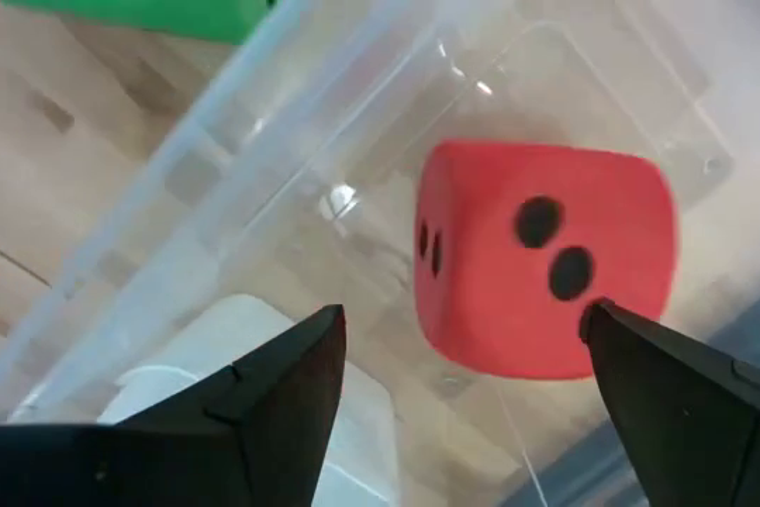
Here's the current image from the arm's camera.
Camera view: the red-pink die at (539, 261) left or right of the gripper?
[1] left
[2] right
2
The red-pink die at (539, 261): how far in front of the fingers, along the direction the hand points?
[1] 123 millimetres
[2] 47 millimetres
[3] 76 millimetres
2
